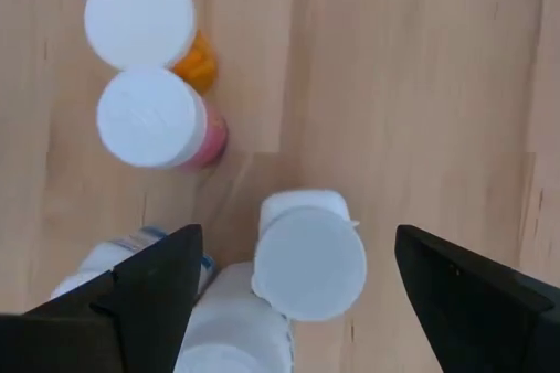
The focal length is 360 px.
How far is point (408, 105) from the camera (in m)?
0.205
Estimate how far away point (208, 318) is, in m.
0.132
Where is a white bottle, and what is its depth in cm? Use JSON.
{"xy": [118, 249], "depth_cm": 15.2}
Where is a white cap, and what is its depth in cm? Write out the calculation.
Position in the image: (140, 10)
Endpoints: (85, 22), (194, 22)
Apparent size = 194 - 85 = 109 px
Actual size ≈ 4.5 cm
Depth = focal length · actual size / apparent size = 360 · 4.5 / 109 = 14.9 cm
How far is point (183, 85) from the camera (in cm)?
13.4
